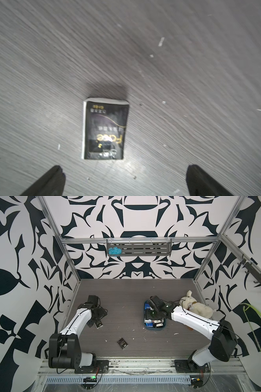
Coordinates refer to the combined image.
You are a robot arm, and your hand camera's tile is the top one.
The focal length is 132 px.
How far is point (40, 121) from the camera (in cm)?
14.8
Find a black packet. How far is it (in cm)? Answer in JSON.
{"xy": [106, 129], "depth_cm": 13.8}
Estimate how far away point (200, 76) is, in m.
0.165
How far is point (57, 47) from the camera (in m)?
0.134
